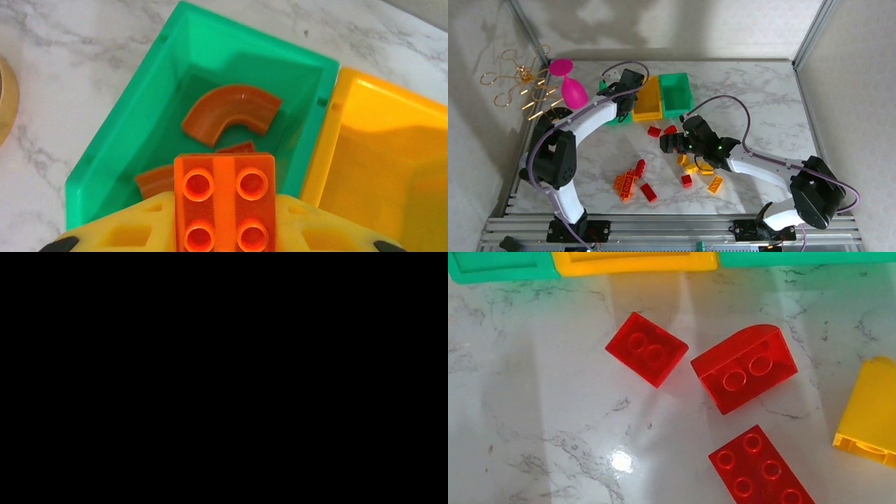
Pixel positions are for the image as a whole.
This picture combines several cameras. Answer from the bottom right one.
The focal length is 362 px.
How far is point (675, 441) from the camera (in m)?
0.22
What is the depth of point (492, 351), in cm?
31.7
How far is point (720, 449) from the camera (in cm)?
19.1
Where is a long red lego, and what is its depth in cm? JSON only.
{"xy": [768, 495], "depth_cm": 17.4}
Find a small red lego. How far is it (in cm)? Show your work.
Pixel: (645, 348)
Edge pixels: (631, 368), (662, 328)
Apparent size = sqrt((662 - 631)^2 + (368 - 328)^2) = 51 px
Physical size: about 3.1 cm
Depth = focal length * physical size / apparent size = 362 * 3.1 / 51 = 22.0 cm
